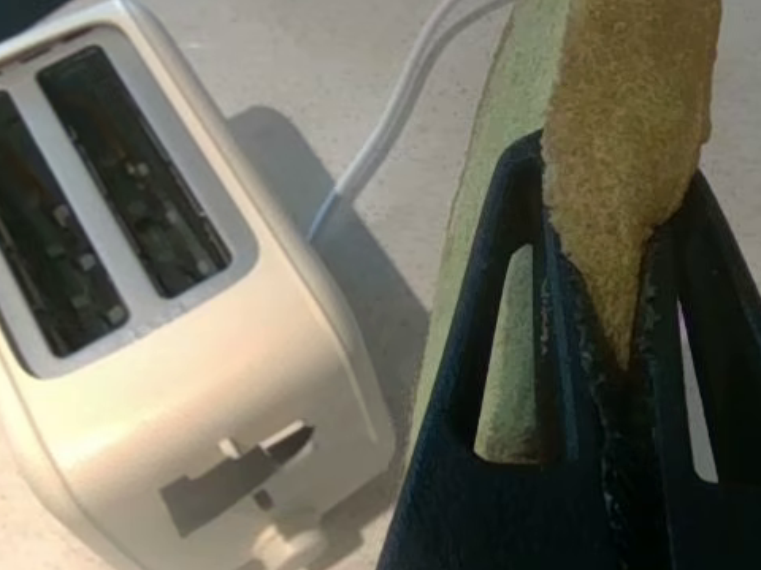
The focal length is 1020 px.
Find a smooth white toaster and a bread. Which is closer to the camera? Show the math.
Smooth white toaster: pixel (148, 309), depth ~ 38.2 cm
Bread: pixel (606, 51), depth ~ 11.0 cm
Comparison: 11.0 < 38.2
Closer: bread
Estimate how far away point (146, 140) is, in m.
0.422
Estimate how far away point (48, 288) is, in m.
0.388
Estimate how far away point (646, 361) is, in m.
0.095
